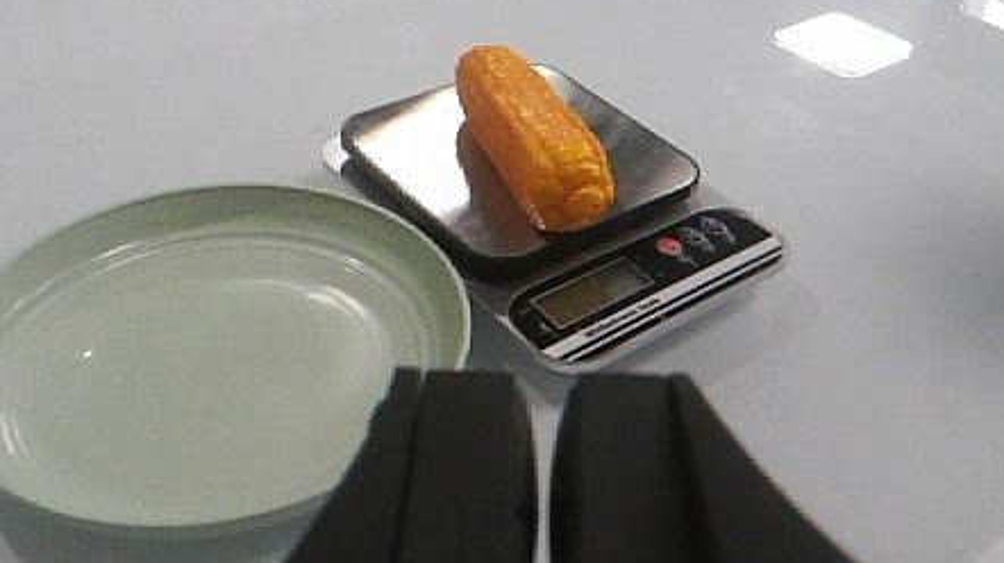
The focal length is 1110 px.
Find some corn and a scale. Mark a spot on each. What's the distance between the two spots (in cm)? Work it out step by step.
Corn: at (548, 155), depth ≈ 47.5 cm
Scale: at (582, 296), depth ≈ 48.1 cm
Difference in the image plane ≈ 6.3 cm
Depth difference = 48.1 - 47.5 = 0.6 cm
Total distance = √(difference in the image plane² + depth difference²) = √(6.3² + 0.6²) = 6.3 cm
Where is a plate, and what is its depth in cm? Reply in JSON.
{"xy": [178, 364], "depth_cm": 45.6}
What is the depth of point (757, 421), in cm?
46.2
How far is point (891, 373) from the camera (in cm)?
49.1
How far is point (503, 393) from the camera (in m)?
0.105
